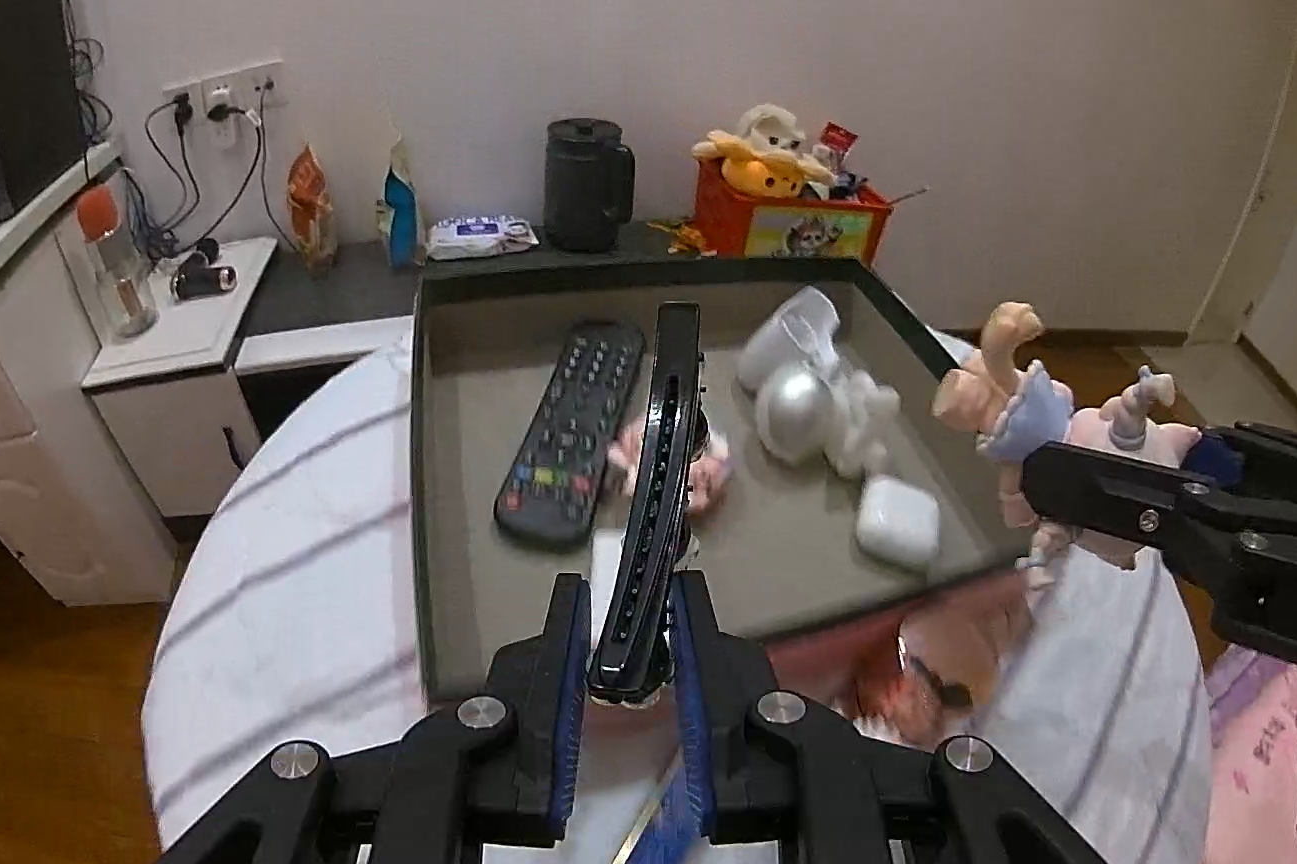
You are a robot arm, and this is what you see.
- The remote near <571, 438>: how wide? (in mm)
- 42 millimetres
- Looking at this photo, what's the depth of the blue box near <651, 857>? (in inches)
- 6.6 inches
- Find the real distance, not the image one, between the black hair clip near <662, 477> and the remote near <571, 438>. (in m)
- 0.166 metres
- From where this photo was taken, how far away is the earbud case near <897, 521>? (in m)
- 0.266 metres
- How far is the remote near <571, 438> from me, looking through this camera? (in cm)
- 29.5 centimetres
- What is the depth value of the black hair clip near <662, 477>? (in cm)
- 13.2 centimetres
